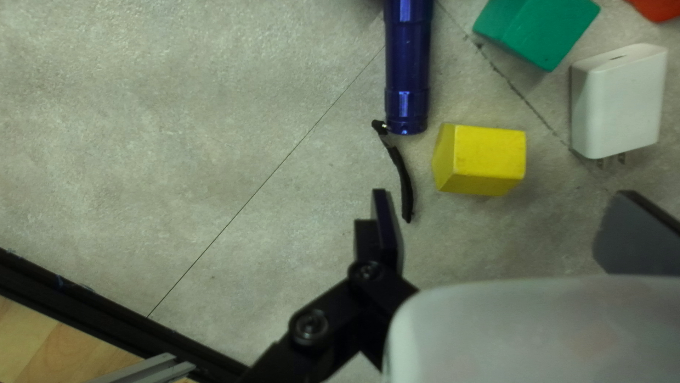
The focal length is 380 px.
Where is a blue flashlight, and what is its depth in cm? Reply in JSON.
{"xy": [407, 67], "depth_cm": 19.2}
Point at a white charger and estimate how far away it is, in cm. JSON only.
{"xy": [617, 100], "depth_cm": 20.2}
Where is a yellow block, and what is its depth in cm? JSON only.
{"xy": [480, 160], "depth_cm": 20.4}
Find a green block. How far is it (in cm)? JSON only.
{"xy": [537, 28], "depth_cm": 16.7}
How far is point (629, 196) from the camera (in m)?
0.137
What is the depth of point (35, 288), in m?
0.266
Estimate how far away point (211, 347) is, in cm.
32.2
